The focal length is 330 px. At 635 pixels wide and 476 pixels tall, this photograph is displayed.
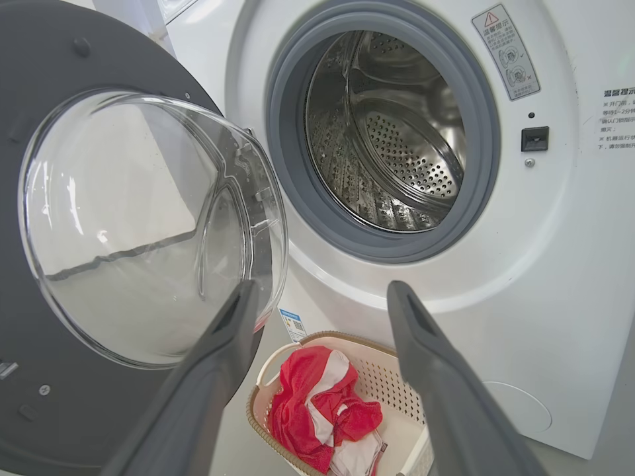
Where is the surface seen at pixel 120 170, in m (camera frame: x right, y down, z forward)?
(-0.154, -0.052, 0.245)

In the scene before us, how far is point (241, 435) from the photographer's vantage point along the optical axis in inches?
22.98

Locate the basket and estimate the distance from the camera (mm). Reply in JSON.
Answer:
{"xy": [346, 338], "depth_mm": 575}

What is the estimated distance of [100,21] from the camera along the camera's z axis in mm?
252

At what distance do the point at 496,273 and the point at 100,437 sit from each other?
1.323ft

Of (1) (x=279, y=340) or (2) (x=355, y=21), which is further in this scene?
(1) (x=279, y=340)

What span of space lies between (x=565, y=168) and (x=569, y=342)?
0.189 metres

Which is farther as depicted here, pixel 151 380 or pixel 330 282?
pixel 330 282

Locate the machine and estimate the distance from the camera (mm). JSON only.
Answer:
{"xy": [551, 265], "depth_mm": 311}

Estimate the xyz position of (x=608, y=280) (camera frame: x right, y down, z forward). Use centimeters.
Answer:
(26.1, 3.8, 28.6)

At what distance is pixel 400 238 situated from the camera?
18.52 inches

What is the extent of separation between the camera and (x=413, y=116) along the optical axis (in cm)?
64.5

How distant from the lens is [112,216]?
0.237 meters

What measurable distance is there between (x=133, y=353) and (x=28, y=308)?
85 millimetres

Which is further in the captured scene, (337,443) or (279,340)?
(279,340)

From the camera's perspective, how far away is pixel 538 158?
28.9 cm

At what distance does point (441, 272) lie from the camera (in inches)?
16.57

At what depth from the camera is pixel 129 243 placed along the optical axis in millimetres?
247
